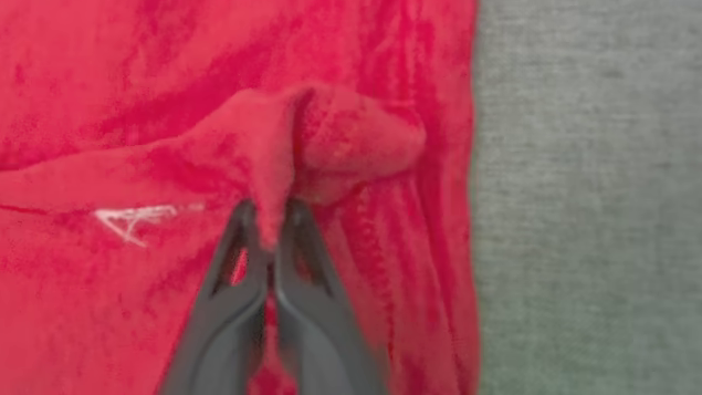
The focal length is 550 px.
the surface at column 629, row 183 depth value: 11.8 centimeters
the surface at column 328, row 14 to the surface at column 629, row 183 dist: 7.3 centimeters
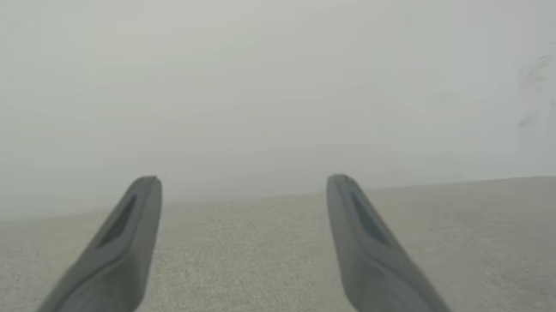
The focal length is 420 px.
the surface at column 522, row 109 depth value: 79.2 centimeters
the surface at column 182, row 299 to the surface at column 522, row 109 dist: 74.3 centimeters
